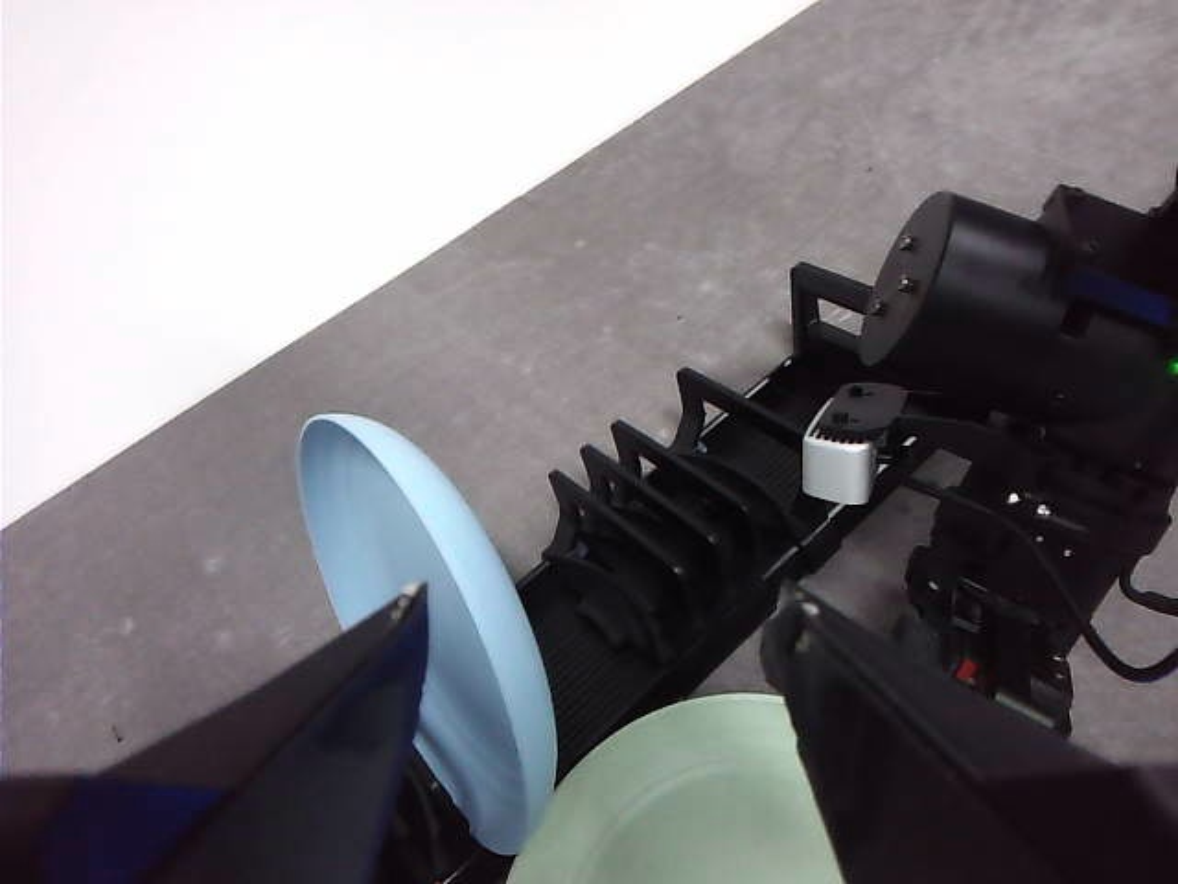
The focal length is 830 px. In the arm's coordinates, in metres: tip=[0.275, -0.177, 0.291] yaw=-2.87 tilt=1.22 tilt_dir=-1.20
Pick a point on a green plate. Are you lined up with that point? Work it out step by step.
Green plate: pixel (692, 792)
Where the gripper would land if lowered straight down: below the image
Error right in the image ≈ -0.033 m
Error up in the image ≈ 0.106 m
Image right, in the arm's axes = (cos(yaw), sin(yaw)) = (cos(-2.87), sin(-2.87)) = (-0.963, -0.268)
Image up, in the arm's axes = (-sin(yaw), cos(yaw)) = (0.268, -0.963)
Move = error right * image right + error up * image up = -0.033 * (-0.963, -0.268) + 0.106 * (0.268, -0.963) = (0.060, -0.093) m
New position = tip + move = (0.275, -0.177) + (0.060, -0.093) = (0.335, -0.270) m
Length of the move = sqrt(0.060^2 + (-0.093)^2) = 0.111 m
Lined up (within 0.02 m)? 0.111 >= 0.02, so no
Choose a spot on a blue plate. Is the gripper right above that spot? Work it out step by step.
Blue plate: pixel (391, 523)
Where the gripper would land if lowered straight down: below the image
Error right in the image ≈ -0.151 m
Error up in the image ≈ 0.200 m
Image right, in the arm's axes = (cos(yaw), sin(yaw)) = (cos(-2.87), sin(-2.87)) = (-0.963, -0.268)
Image up, in the arm's axes = (-sin(yaw), cos(yaw)) = (0.268, -0.963)
Move = error right * image right + error up * image up = -0.151 * (-0.963, -0.268) + 0.200 * (0.268, -0.963) = (0.199, -0.152) m
New position = tip + move = (0.275, -0.177) + (0.199, -0.152) = (0.474, -0.329) m
Length of the move = sqrt(0.199^2 + (-0.152)^2) = 0.250 m
Lined up (within 0.02 m)? 0.250 >= 0.02, so no
